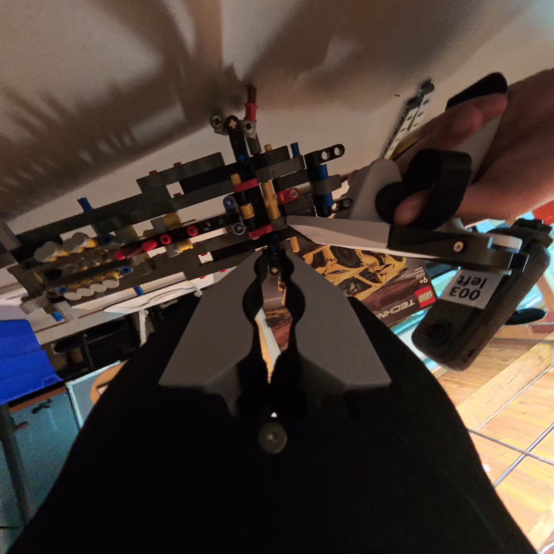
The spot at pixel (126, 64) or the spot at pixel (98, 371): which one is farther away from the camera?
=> It's the spot at pixel (98, 371).
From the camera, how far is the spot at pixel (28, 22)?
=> About 7.3 cm.
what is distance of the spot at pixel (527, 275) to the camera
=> About 16.5 cm.
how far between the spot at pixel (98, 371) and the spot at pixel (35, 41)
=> roughly 150.1 cm
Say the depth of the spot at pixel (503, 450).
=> The camera is 273.4 cm from the spot at pixel (503, 450).
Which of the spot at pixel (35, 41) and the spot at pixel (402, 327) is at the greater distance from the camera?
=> I think the spot at pixel (402, 327).
